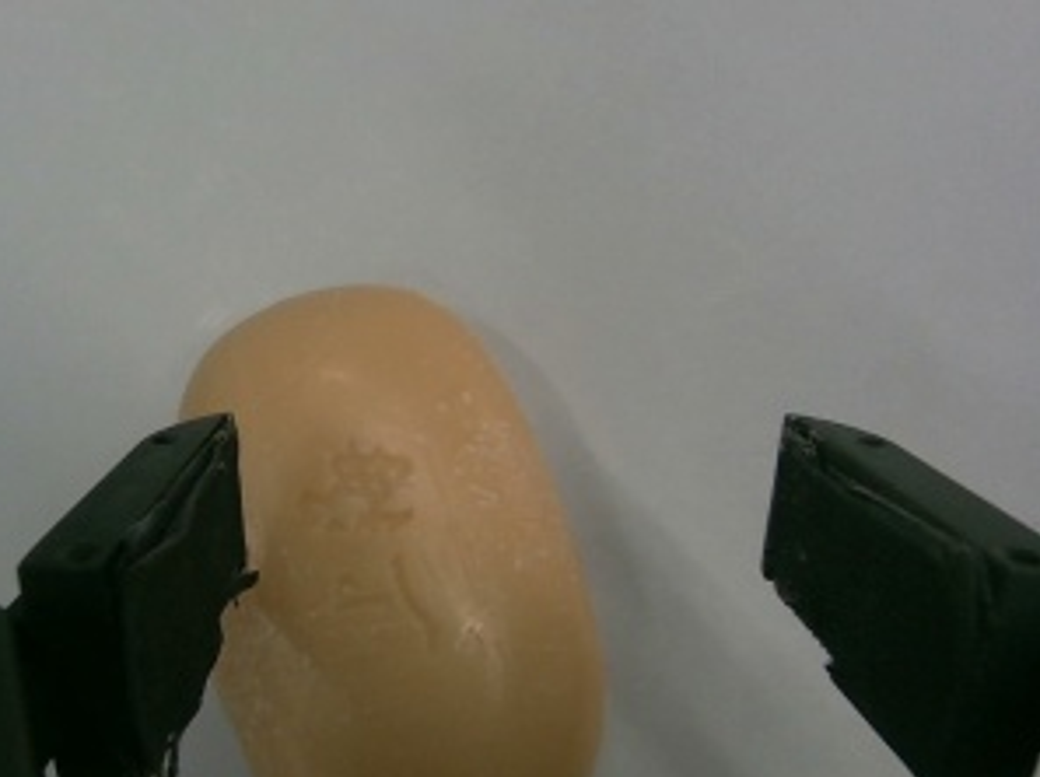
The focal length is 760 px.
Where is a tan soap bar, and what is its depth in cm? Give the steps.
Pixel: (407, 677)
Edge pixels: (262, 584), (567, 545)
Size in the image = √((567 - 262)² + (584 - 545)²) = 307 px
Real size ≈ 4.6 cm
Depth = focal length · real size / size in the image = 760 · 4.6 / 307 = 11.4 cm
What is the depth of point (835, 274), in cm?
14.9
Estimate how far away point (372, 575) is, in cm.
11.2
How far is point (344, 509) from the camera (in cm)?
11.4
